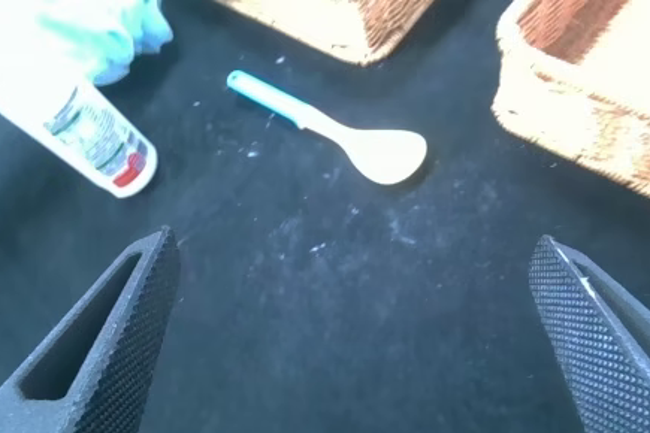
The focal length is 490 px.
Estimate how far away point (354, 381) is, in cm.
29.4
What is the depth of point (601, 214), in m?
0.285
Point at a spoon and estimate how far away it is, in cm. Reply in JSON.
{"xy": [386, 151], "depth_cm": 33.6}
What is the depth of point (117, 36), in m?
0.397
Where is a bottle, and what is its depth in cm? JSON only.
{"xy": [44, 96], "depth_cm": 30.3}
